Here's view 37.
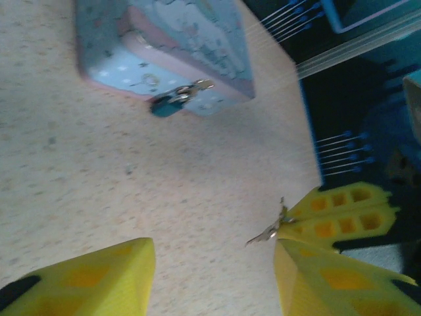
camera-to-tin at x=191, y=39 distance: 8 in.
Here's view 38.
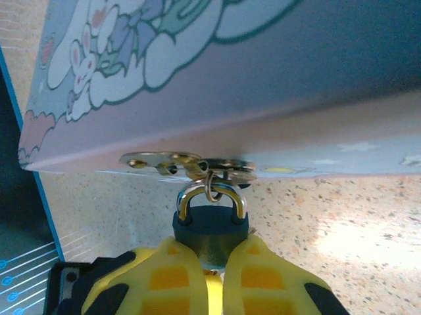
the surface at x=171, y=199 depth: 9 in.
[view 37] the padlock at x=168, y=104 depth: 10 in.
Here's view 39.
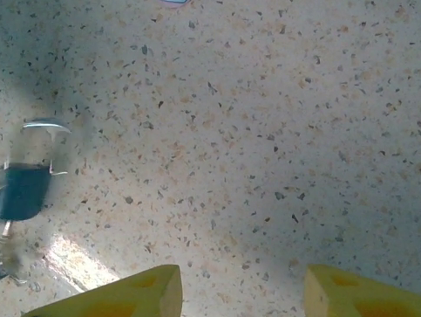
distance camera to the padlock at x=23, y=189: 6 in.
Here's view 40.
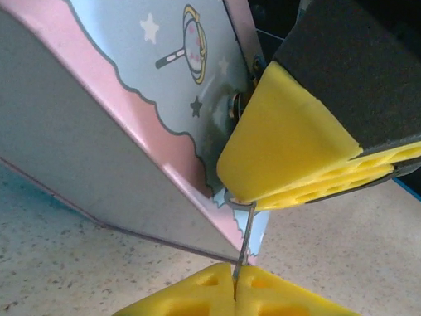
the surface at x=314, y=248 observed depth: 13 in.
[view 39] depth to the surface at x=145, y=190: 6 in.
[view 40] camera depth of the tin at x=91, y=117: 3 in.
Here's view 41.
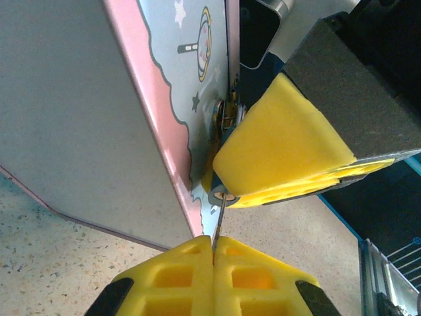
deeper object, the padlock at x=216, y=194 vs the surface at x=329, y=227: The surface at x=329, y=227.
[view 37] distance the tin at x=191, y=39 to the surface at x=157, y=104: 3 in.
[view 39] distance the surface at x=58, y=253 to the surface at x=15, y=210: 1 in.
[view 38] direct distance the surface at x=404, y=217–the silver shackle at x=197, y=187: 4 in.
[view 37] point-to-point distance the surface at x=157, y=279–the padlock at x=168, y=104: 6 in.
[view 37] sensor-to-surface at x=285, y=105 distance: 25 in.
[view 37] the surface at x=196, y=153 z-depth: 12 in.
